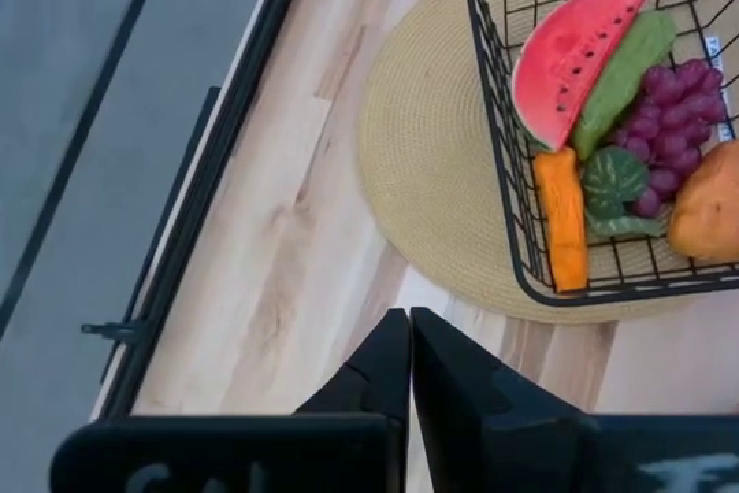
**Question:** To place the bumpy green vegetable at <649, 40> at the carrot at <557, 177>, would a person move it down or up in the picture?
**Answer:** down

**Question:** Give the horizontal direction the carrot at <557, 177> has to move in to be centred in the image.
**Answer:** left

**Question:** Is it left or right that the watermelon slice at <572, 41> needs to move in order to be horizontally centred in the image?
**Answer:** left

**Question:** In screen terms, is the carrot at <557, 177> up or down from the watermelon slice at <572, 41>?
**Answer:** down

